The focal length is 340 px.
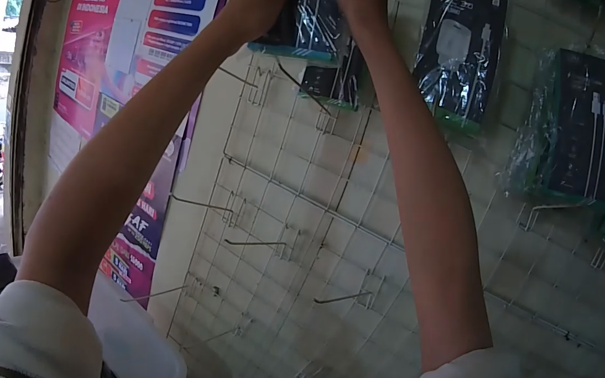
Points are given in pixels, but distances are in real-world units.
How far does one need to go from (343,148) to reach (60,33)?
3.977 feet

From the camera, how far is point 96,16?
0.840 metres

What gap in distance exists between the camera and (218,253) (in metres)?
0.709

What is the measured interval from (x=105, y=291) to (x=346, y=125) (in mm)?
709

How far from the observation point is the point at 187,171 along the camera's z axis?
723 millimetres

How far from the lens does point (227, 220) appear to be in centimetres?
68.5

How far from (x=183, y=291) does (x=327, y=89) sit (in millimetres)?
588

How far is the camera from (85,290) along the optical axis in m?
0.191

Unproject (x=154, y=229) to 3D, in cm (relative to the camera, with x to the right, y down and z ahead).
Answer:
(-37.1, 11.1, 80.7)

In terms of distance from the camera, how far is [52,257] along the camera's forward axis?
164mm

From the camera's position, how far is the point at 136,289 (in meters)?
0.908

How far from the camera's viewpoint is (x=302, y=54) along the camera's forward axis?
0.319 m

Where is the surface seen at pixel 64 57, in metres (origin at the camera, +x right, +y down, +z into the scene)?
(-0.875, -0.480, 0.970)

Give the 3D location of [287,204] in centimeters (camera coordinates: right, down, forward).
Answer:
(-2.7, 2.7, 61.9)

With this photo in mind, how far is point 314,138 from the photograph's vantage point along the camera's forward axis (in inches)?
22.57

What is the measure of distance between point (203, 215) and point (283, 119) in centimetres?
28.3
